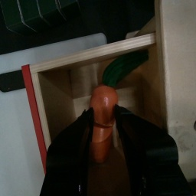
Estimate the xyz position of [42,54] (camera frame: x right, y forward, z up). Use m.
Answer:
(-0.085, 0.183, 0.050)

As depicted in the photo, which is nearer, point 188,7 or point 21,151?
point 188,7

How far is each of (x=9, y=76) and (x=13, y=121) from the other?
53 millimetres

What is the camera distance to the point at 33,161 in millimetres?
195

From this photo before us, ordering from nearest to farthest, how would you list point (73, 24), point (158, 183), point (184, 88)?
point (158, 183) < point (184, 88) < point (73, 24)

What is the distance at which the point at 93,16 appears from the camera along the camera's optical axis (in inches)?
7.25

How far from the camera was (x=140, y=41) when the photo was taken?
9.8cm

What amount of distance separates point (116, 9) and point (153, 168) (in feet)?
0.578

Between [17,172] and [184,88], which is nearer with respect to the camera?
[184,88]

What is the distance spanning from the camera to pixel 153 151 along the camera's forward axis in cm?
7.1

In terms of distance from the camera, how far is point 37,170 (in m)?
0.196

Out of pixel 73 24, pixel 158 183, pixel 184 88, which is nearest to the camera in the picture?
pixel 158 183

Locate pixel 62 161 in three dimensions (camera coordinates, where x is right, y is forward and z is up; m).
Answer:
(-0.021, 0.070, -0.028)

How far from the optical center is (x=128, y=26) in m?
0.185

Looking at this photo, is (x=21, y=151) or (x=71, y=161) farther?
(x=21, y=151)

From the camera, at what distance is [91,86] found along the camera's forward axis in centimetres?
18.3

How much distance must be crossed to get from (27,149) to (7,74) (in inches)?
3.70

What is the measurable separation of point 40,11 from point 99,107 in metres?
0.122

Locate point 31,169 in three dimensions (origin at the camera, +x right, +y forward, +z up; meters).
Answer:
(-0.109, 0.196, -0.088)

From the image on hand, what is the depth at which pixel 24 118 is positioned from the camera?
190mm

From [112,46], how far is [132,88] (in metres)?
0.096

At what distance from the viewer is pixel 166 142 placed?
73mm

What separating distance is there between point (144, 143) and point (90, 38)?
0.147 metres
